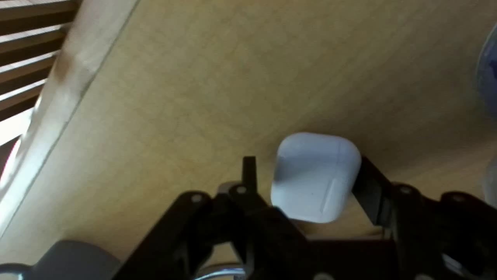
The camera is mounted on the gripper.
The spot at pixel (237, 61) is 0.000 meters above the table.
